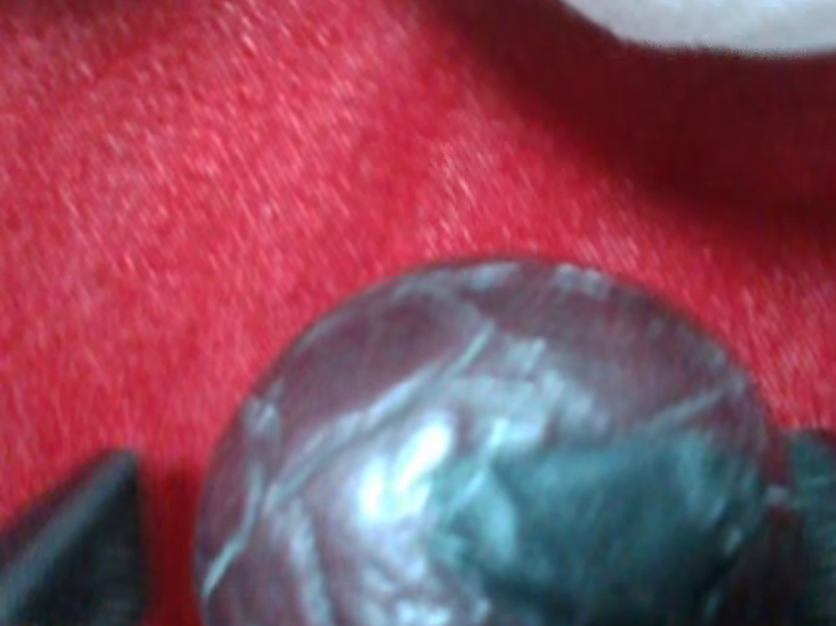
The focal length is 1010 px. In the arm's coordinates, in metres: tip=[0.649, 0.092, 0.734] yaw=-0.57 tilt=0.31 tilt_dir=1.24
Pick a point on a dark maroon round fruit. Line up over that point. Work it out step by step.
Dark maroon round fruit: at (502, 457)
Where the gripper would land: (465, 513)
Offset right in the picture ≈ 0.004 m
Offset up in the picture ≈ 0.016 m
Picture right, in the arm's axes = (cos(yaw), sin(yaw)) = (cos(-0.57), sin(-0.57)) = (0.842, -0.540)
Picture up, in the arm's axes = (-sin(yaw), cos(yaw)) = (0.540, 0.842)
Move = offset right · picture right + offset up · picture up = 0.004 · (0.842, -0.540) + 0.016 · (0.540, 0.842) = (0.012, 0.011) m
Target = tip + move = (0.649, 0.092) + (0.012, 0.011) = (0.661, 0.103) m
Length of the move = √(0.012² + 0.011²) = 0.016 m
Already lined up (within 0.02 m)? 0.016 < 0.02, so yes
